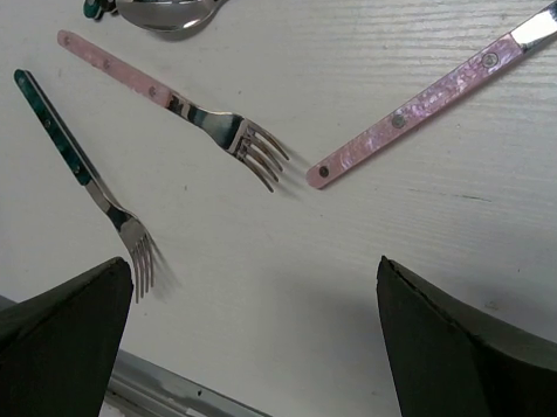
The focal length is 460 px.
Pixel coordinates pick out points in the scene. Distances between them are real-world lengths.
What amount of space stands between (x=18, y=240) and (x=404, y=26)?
35.8cm

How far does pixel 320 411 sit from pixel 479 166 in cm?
16.6

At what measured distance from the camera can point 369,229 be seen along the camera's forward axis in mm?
242

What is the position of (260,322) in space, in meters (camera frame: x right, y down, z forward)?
(-0.011, 0.071, 0.282)

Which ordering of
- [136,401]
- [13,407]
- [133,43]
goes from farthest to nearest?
[136,401] → [133,43] → [13,407]

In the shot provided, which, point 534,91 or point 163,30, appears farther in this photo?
point 163,30

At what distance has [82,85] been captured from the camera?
1.096 feet

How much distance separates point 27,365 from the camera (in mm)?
85

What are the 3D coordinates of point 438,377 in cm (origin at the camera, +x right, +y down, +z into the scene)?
(3.4, 3.6, 9.6)

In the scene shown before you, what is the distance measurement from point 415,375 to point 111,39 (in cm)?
29.7

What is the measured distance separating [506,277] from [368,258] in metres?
0.066

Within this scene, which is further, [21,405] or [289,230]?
[289,230]

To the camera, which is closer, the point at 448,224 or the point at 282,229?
the point at 448,224

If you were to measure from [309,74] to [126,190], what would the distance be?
0.158 meters

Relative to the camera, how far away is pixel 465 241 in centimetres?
21.9

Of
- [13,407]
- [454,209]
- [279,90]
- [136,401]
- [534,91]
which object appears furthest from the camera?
[136,401]

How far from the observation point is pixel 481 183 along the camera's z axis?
0.213m

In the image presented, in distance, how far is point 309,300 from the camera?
0.264 m

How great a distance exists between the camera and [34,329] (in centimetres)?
8.7

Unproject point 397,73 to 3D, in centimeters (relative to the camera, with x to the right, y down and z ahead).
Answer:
(5.8, -6.6, 22.6)

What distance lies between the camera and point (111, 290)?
0.129 m

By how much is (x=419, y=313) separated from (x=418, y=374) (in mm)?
15

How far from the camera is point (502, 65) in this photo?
7.72 inches
